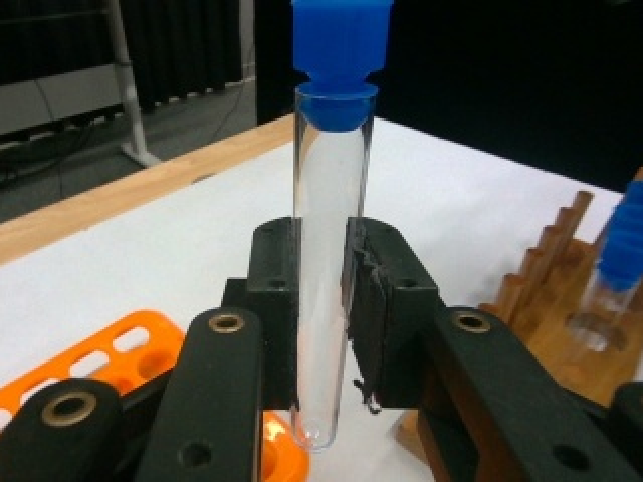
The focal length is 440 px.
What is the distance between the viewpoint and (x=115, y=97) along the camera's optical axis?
5.350 ft

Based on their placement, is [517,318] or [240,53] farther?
[240,53]

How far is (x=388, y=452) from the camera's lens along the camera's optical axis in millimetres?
227

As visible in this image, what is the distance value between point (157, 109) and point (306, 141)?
2.465 metres

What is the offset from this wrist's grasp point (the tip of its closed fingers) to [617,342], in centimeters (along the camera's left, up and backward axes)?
(-11.9, -3.3, -7.1)

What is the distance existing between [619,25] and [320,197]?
2.990ft

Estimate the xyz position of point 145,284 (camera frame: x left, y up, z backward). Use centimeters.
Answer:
(13.0, -3.2, -31.2)

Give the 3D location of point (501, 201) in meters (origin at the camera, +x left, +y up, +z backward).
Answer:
(-0.174, 0.038, -0.443)

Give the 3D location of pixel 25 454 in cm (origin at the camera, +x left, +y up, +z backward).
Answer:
(3.4, -2.5, -4.7)

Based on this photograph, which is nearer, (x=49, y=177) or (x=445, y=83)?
(x=445, y=83)

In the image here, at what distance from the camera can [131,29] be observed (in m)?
1.964

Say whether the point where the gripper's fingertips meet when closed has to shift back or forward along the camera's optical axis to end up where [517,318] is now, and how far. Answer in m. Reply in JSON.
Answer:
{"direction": "forward", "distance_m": 0.171}

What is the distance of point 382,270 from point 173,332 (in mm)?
165

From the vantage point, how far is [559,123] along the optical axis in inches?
34.33

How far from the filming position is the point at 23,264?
0.319 m

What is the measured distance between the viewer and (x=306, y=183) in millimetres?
73

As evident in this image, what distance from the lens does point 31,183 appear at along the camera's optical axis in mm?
1599

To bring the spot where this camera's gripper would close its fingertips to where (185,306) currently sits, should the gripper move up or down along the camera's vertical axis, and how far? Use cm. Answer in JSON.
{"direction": "down", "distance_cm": 3.8}

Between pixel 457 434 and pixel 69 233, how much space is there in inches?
16.07

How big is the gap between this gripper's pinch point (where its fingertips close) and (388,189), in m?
0.347

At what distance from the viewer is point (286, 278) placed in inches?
3.13

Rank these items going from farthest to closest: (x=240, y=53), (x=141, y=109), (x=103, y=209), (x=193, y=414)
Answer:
(x=240, y=53)
(x=141, y=109)
(x=103, y=209)
(x=193, y=414)

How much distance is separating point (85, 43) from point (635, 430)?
2.254 m

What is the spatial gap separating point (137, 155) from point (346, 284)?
187.0cm

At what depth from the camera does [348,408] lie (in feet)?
0.804

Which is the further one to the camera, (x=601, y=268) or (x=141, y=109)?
(x=141, y=109)

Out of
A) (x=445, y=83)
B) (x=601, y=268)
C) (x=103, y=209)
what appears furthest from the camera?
(x=445, y=83)
